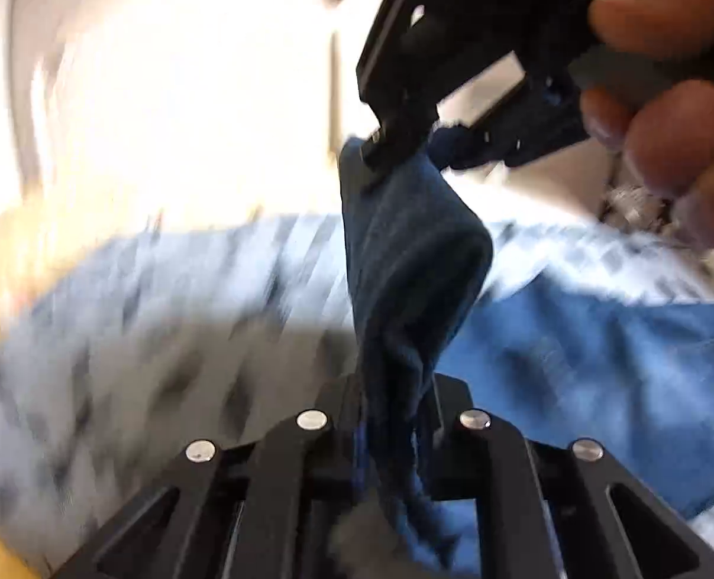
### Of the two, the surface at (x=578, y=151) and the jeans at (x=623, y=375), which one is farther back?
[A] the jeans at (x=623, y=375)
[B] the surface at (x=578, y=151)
B

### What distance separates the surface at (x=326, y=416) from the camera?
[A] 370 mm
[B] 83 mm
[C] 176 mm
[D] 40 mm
B

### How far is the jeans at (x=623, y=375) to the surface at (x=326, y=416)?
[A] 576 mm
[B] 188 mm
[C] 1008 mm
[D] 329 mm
D

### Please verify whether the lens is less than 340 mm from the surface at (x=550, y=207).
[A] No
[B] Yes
A

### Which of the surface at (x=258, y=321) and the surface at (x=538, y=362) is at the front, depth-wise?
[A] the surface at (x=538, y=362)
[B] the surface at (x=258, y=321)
A

